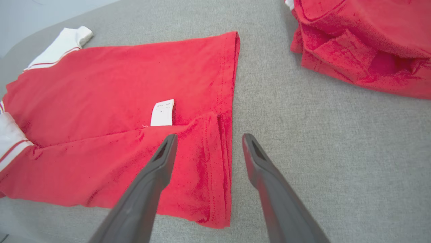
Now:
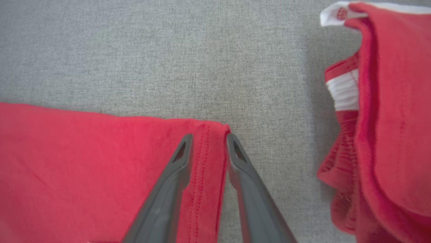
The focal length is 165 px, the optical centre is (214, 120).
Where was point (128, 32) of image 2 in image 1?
[184, 13]
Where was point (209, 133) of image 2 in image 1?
[228, 40]
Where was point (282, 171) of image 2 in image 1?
[271, 55]
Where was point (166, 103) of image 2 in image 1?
[204, 36]
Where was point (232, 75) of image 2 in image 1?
[239, 19]
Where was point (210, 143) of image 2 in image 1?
[228, 44]
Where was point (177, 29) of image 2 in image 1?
[210, 8]
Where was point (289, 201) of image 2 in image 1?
[277, 69]
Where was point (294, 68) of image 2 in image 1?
[273, 12]
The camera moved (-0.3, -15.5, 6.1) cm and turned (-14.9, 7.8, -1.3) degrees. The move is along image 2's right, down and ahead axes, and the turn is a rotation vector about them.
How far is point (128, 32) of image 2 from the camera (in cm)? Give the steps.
Same point in image 1: (184, 13)
Lens distortion: small
With the camera's turn undone = (184, 13) rotated by (14.9, -7.8, 1.3) degrees = (153, -70)
Parallax in y = -70 - 32 = -102 px
Pixels from centre = -70 - 120 = -190 px
Depth = (focal length * move down - pixels from centre * move ahead) / parallax = (165 * (-15.5) - (-190) * 6.1) / (-102) = (-2557.5 - (-1159)) / (-102) = -1398.5 / (-102) = 13.7 cm
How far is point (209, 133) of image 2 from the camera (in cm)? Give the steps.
Same point in image 1: (228, 40)
Lens distortion: small
With the camera's turn undone = (228, 40) rotated by (14.9, -7.8, 1.3) degrees = (209, -22)
Parallax in y = -22 - 133 = -155 px
Pixels from centre = -22 - 120 = -142 px
Depth = (focal length * move down - pixels from centre * move ahead) / parallax = (165 * (-15.5) - (-142) * 6.1) / (-155) = (-2557.5 - (-866.2)) / (-155) = -1691.3 / (-155) = 10.9 cm
